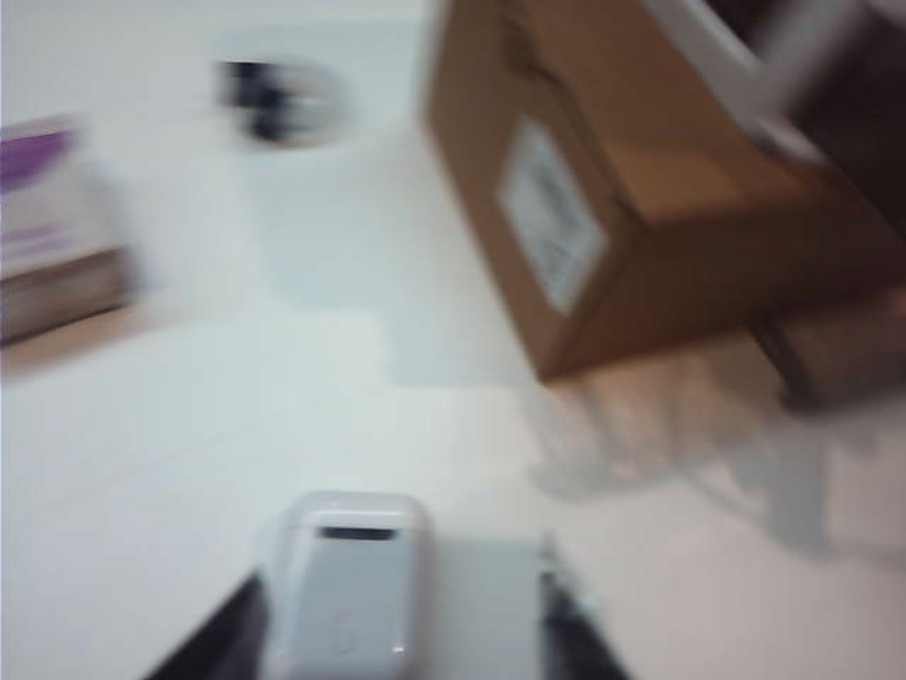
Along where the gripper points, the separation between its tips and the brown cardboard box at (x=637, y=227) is 11.1 cm.
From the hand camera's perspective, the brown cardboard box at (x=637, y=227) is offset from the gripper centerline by 1.9 cm up.
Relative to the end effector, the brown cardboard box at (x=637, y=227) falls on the right.
